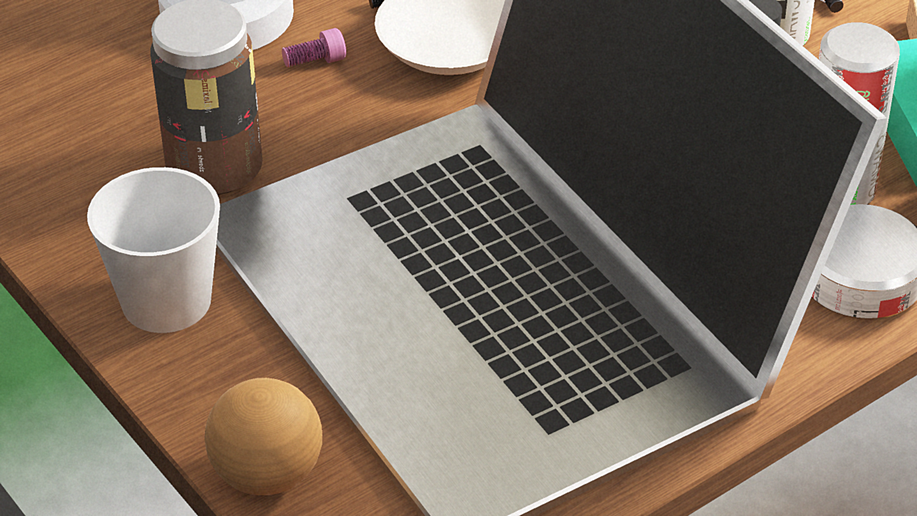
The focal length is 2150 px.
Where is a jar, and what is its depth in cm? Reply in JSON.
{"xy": [207, 92], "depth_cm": 147.3}
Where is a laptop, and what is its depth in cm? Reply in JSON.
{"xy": [565, 250], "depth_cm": 148.1}
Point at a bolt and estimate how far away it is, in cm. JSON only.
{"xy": [317, 49], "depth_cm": 164.0}
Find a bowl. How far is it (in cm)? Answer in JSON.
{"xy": [439, 33], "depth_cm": 167.5}
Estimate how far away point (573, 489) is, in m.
1.329
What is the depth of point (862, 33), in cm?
145.9
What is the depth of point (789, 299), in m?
1.346
